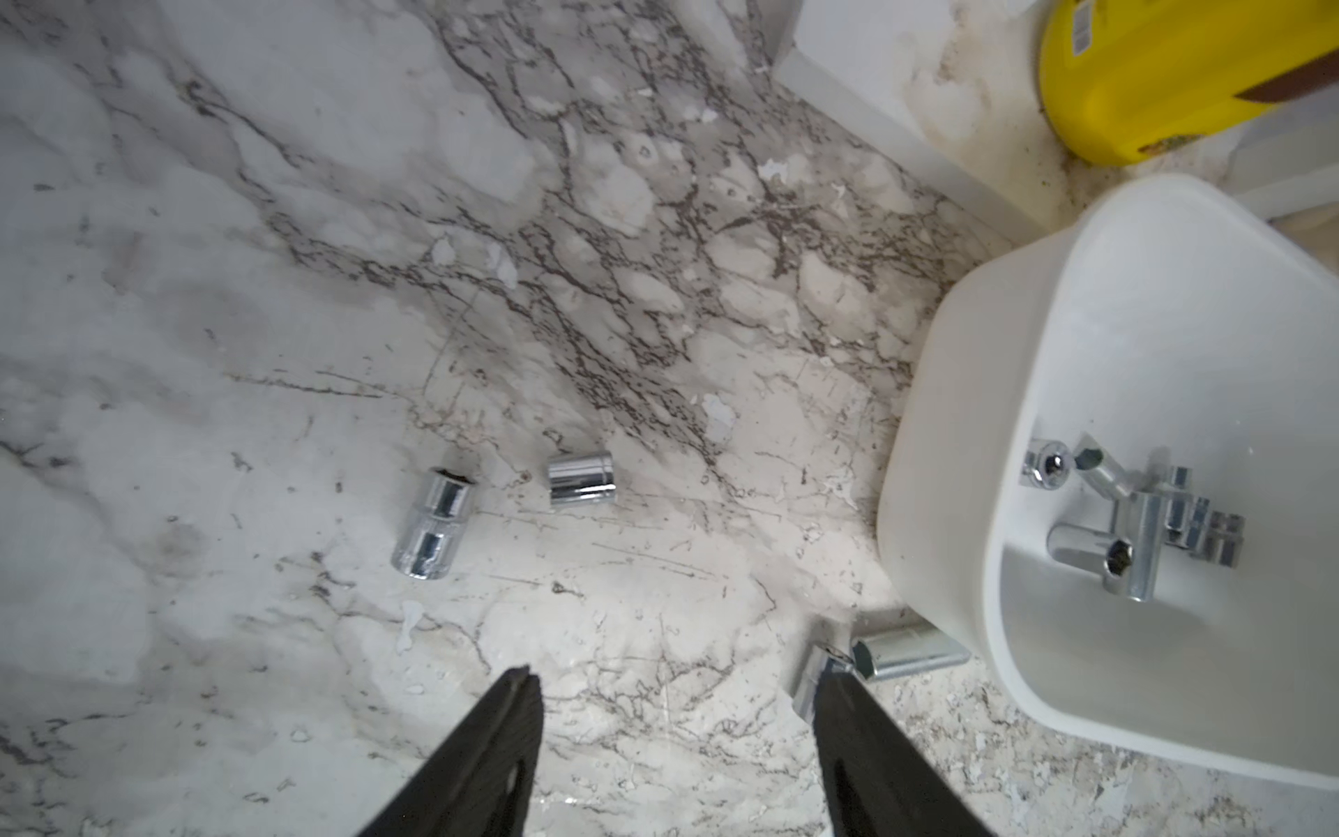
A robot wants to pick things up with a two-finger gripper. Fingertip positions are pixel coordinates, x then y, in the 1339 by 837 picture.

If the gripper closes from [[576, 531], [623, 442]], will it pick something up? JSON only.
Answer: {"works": true}

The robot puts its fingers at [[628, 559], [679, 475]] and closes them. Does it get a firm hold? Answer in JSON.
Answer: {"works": false, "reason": "misses"}

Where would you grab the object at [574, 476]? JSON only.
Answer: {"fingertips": [[577, 418], [580, 529]]}

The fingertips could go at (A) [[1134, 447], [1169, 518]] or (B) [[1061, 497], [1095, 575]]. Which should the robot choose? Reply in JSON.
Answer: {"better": "B", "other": "misses"}

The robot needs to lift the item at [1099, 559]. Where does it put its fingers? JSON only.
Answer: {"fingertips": [[1061, 589], [1082, 502]]}

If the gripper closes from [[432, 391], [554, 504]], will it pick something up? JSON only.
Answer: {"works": false, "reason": "misses"}

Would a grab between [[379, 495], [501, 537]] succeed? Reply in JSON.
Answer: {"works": true}

